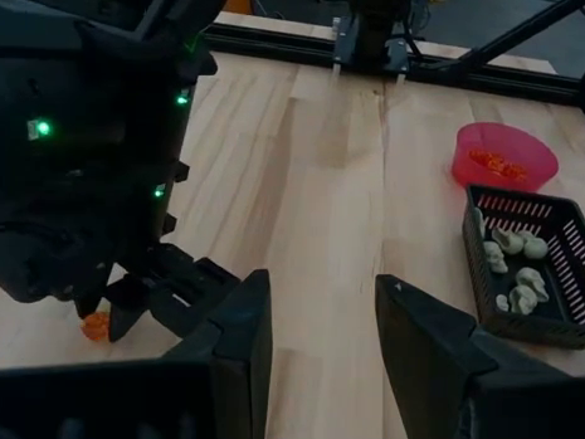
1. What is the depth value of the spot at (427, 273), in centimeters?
38.1
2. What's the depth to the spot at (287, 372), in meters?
0.304
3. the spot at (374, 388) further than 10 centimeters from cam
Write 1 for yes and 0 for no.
1
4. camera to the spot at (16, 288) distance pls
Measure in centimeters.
19.9
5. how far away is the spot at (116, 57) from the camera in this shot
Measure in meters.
0.171
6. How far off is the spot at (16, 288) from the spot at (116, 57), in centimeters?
12.0
